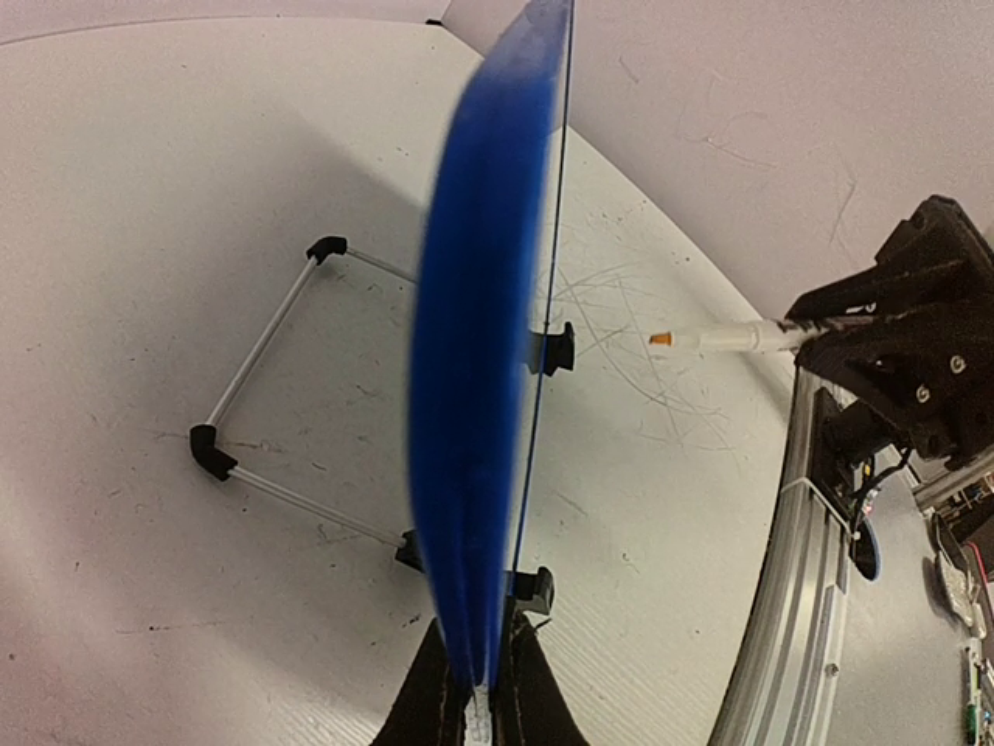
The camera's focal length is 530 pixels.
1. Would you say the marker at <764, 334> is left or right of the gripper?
Right, that's it.
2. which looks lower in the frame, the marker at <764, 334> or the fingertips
The fingertips are lower in the frame.
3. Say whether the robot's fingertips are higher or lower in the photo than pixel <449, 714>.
In the photo, the robot's fingertips appear higher than pixel <449, 714>.
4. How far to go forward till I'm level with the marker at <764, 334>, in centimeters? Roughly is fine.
About 8 cm along the axis.
